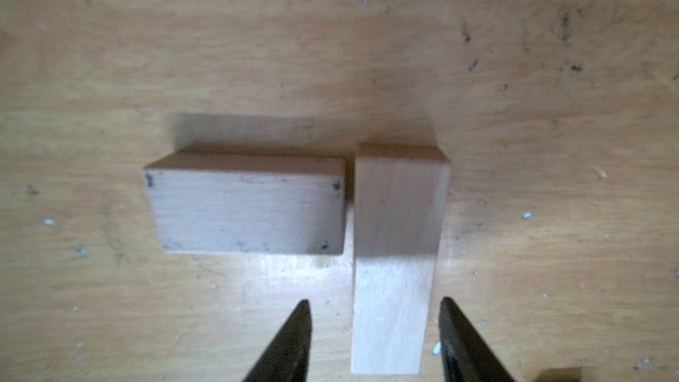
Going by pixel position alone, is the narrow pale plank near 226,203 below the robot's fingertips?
No.
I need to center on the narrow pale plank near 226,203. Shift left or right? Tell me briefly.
Left, no doubt.
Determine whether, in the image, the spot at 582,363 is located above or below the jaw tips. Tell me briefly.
The spot at 582,363 appears below the jaw tips in the image.
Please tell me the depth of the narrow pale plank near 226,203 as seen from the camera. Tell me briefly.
About 82mm from the camera.
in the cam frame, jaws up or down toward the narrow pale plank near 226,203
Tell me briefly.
Up.
